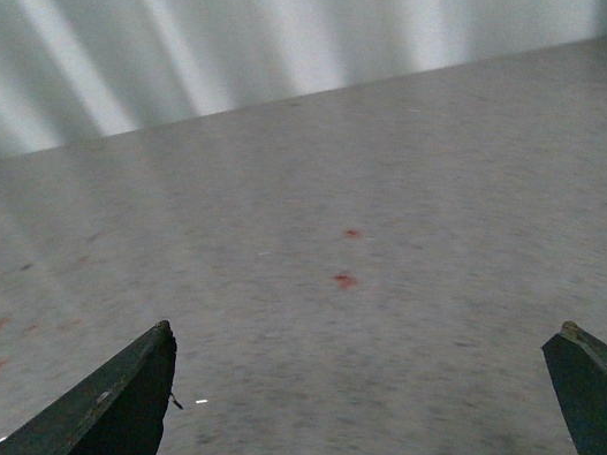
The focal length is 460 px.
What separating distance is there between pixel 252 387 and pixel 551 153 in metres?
0.273

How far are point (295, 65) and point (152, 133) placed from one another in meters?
0.230

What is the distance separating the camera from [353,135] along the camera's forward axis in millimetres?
465

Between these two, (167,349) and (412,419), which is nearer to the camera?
(167,349)

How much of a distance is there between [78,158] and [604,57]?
2.129ft

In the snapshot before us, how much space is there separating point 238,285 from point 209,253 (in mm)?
56

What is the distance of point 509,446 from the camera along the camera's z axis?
7.15 inches

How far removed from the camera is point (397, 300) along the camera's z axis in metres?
0.265

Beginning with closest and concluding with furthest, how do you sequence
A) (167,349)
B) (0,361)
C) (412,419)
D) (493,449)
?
(167,349), (493,449), (412,419), (0,361)

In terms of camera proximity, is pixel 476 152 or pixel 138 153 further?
pixel 138 153

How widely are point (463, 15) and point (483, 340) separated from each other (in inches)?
15.81

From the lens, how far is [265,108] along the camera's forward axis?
0.602 m

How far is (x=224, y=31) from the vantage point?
558mm

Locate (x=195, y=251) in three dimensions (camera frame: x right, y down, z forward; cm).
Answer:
(-8.6, 2.0, 37.0)

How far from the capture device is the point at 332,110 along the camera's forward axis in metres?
0.536

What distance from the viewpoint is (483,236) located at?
0.288 metres

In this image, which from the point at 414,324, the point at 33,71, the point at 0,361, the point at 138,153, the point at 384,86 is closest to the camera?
the point at 414,324

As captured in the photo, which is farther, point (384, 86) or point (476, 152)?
point (384, 86)

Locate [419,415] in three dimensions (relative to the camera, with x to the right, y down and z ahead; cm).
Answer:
(5.3, 8.5, 20.4)

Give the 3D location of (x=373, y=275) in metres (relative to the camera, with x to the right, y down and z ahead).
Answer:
(0.044, 0.031, 0.288)

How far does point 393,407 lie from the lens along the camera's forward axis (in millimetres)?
211

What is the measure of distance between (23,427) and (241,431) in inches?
6.84

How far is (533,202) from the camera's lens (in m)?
0.301
